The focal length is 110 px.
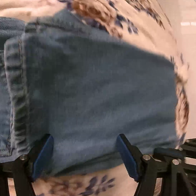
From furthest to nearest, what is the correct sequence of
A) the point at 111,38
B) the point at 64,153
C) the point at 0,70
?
the point at 111,38, the point at 64,153, the point at 0,70

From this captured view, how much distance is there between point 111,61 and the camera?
0.503 ft

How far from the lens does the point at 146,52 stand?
202mm

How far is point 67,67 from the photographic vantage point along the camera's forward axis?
0.395 feet

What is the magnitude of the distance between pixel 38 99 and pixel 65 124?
4.2cm

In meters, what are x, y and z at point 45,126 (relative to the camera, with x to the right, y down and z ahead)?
(-0.058, 0.032, 0.109)

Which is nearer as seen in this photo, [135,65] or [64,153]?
[64,153]

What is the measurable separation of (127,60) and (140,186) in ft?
0.559

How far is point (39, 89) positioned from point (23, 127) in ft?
0.152

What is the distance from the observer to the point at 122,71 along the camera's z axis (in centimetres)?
16.4

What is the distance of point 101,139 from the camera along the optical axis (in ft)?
0.459

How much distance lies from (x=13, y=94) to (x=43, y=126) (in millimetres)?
49

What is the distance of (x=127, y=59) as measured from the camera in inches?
6.75

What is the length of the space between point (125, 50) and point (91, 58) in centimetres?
7.1

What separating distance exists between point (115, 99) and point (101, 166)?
0.104 metres

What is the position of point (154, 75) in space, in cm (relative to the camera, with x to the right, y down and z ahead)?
(12.1, -4.9, 20.8)

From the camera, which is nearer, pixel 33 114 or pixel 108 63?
pixel 33 114

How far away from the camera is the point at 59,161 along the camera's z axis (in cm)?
11.1

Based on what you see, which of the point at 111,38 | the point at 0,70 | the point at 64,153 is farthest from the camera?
the point at 111,38

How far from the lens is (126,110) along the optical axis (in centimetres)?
16.4

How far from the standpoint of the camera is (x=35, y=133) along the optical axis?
0.102 m

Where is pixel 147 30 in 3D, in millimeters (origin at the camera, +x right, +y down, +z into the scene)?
(146, -191, 246)

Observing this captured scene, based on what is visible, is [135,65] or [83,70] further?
[135,65]
